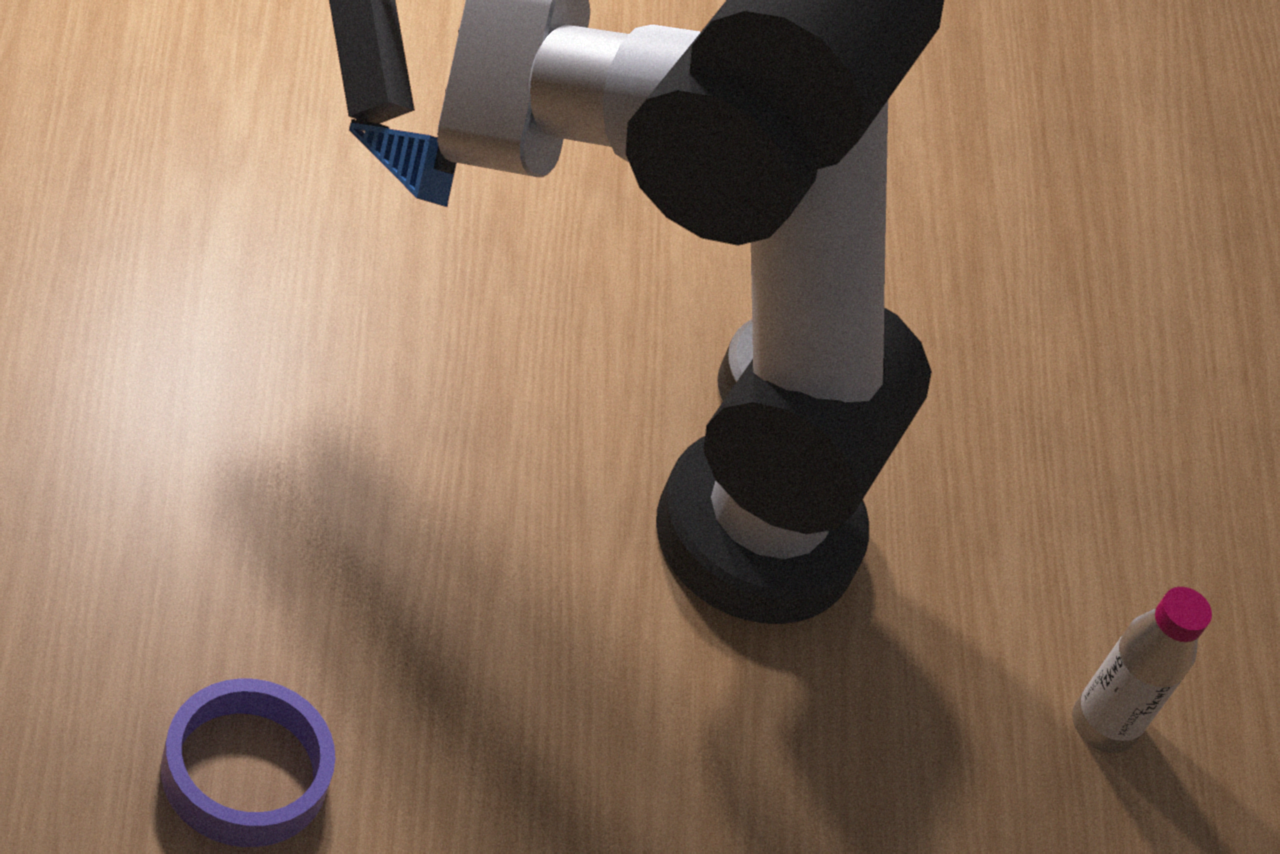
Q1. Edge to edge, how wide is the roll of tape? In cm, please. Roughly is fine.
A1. 9 cm.

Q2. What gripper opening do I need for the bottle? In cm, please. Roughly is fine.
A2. 4 cm.

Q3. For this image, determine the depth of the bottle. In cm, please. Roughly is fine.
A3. 171 cm.

